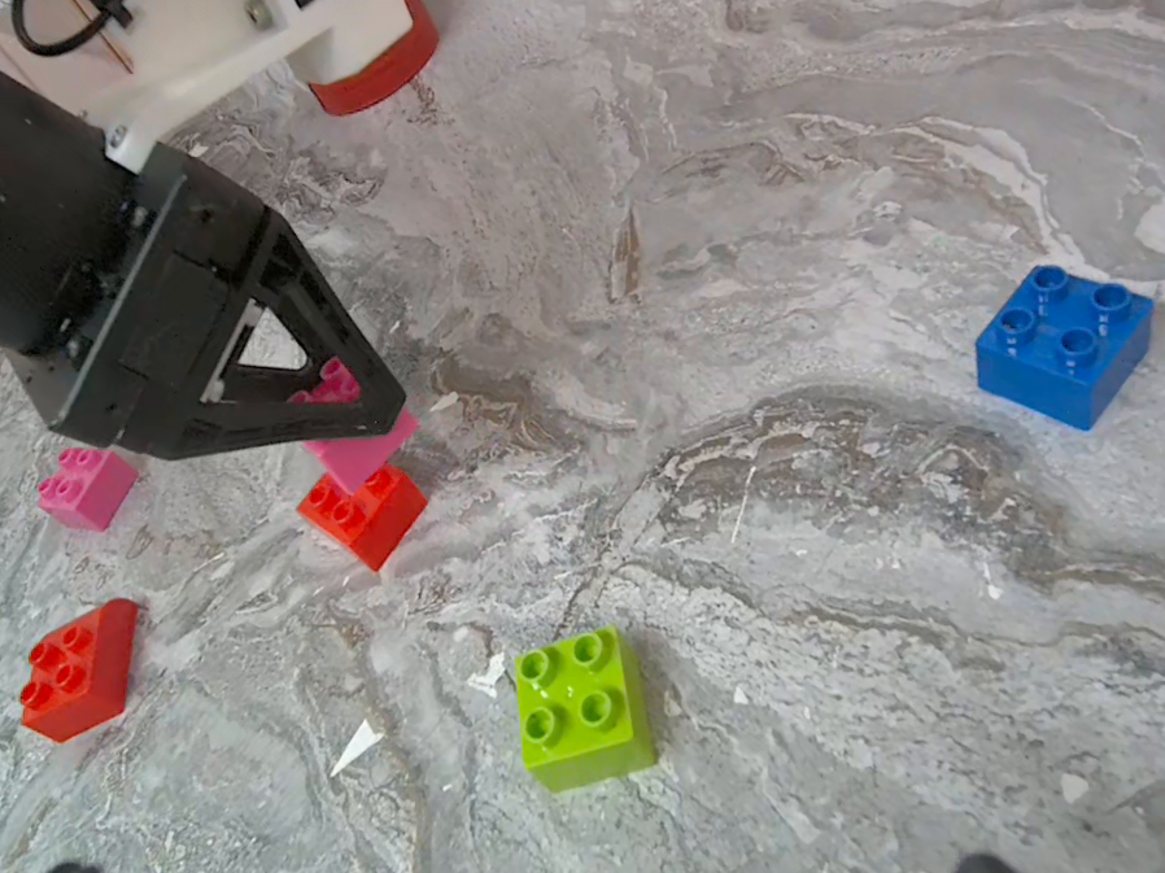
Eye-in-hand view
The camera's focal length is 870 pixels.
Measured side to side, is the red lego brick seen at <74, 694> larger than 3 in? (yes/no)
no
For the pink brick seen at <82, 494> and the blue brick seen at <1068, 337>, which is farther from the camera?
the pink brick
What is the distance between the camera and the red lego brick seen at <74, 694>?
13.0 in
